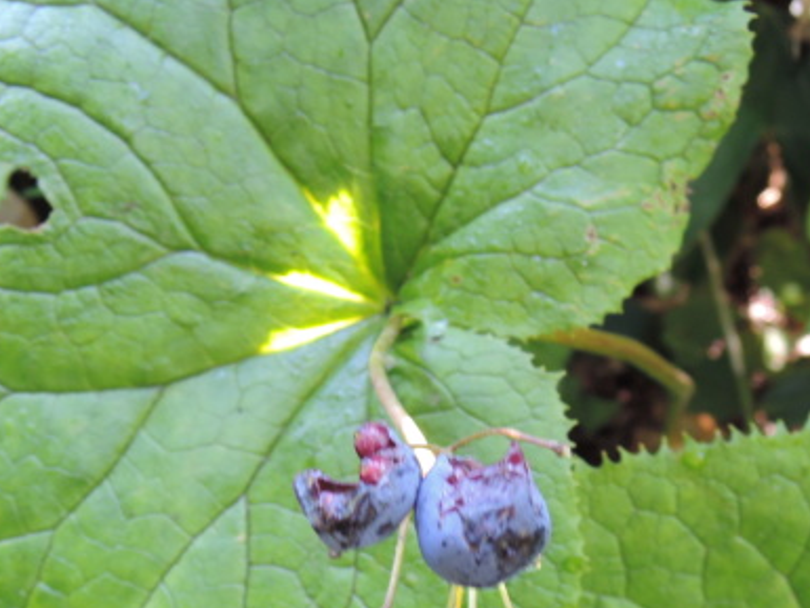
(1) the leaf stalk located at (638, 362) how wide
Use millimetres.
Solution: I'd put it at 3 mm.
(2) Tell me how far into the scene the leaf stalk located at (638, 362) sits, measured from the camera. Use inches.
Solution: I'd say 7.9 in.
